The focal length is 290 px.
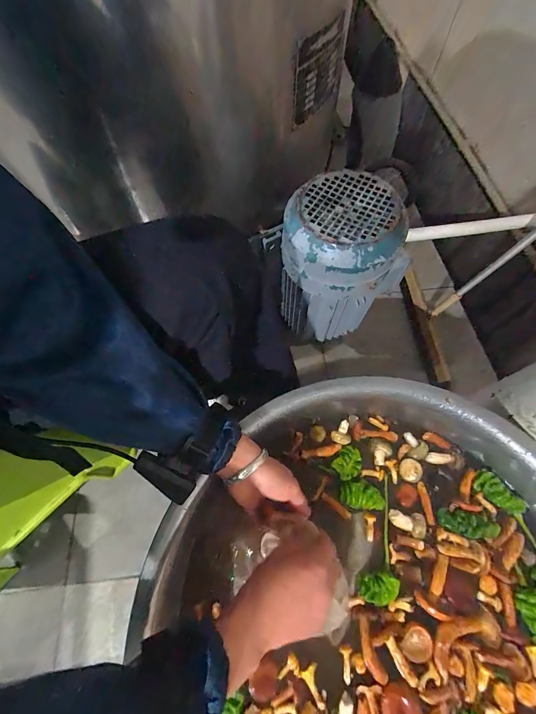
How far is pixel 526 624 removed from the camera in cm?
34.9

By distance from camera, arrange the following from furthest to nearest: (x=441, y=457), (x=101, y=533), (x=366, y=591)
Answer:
(x=101, y=533) > (x=441, y=457) > (x=366, y=591)

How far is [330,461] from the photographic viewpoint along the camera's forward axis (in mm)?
424

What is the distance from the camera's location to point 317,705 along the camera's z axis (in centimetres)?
32.4

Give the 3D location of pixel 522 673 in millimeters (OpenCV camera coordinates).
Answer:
(286, 356, 332)

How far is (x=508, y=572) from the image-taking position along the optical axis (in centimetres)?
36.9

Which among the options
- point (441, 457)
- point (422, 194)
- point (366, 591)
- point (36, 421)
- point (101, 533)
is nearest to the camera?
point (36, 421)

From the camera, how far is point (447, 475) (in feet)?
1.389

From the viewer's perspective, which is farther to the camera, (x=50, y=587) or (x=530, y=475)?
(x=50, y=587)

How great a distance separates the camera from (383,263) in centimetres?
37.9

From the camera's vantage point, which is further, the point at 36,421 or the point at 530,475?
the point at 530,475

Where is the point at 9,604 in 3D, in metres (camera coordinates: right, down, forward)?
(-0.475, 0.455, 0.543)

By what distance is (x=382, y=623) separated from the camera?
350 millimetres

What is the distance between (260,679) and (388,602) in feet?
0.558

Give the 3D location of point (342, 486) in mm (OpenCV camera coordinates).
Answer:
(104, 180, 410)

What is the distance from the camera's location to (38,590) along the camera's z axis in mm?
564

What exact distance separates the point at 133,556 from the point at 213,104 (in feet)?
2.878

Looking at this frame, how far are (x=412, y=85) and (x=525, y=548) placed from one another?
1345 mm

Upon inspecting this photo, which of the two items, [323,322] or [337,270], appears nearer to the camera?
[337,270]

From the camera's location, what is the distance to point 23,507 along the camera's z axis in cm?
51.5

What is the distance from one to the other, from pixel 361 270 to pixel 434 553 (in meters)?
0.376

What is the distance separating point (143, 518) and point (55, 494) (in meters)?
0.176

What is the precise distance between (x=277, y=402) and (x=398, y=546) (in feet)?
0.789
